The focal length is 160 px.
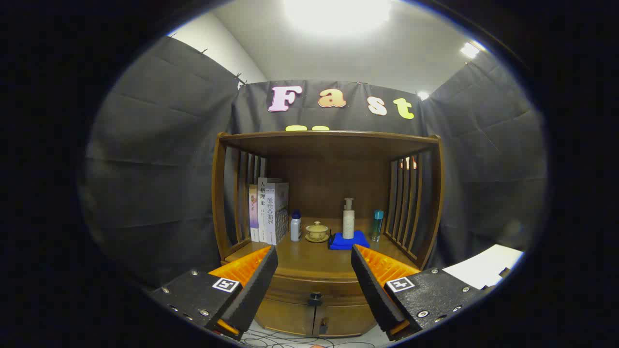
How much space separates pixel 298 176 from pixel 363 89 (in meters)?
1.164

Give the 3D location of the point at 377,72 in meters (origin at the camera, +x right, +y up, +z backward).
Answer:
(0.725, 1.394, -1.262)

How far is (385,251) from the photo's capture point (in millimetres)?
436

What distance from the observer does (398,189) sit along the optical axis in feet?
1.678

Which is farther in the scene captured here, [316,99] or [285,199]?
[316,99]

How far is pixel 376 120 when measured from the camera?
1110 millimetres

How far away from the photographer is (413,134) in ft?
3.567

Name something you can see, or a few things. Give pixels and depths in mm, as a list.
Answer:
- pump bottle [348,218]: 551 mm
- blue cloth [346,241]: 504 mm
- teal bottle [377,224]: 534 mm
- small white bottle [295,225]: 531 mm
- countertop [309,258]: 419 mm

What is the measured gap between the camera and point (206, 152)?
86.1 centimetres

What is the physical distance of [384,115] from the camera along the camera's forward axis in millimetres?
1111

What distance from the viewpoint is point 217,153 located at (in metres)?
0.330

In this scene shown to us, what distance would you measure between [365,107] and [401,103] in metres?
0.392

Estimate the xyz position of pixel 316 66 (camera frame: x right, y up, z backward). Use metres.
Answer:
(0.032, 1.682, -1.519)

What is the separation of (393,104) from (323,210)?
1.225 meters

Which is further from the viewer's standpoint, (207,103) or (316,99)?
(316,99)

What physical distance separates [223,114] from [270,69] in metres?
1.384

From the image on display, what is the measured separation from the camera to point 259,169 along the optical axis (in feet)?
1.862

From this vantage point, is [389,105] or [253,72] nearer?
[389,105]
